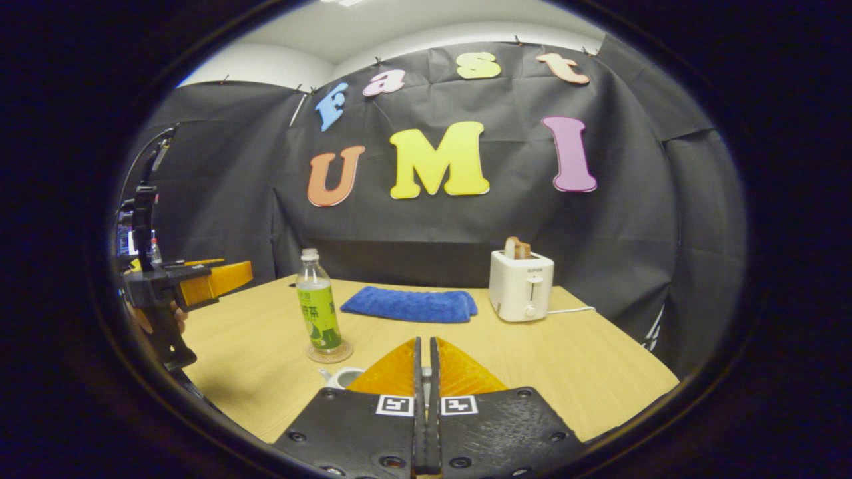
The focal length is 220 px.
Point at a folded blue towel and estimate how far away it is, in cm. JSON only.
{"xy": [407, 305], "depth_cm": 60.6}
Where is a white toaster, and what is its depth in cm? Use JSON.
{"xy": [521, 286], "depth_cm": 44.7}
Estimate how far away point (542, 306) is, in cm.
44.7
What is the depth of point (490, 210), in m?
0.669
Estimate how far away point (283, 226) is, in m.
1.004
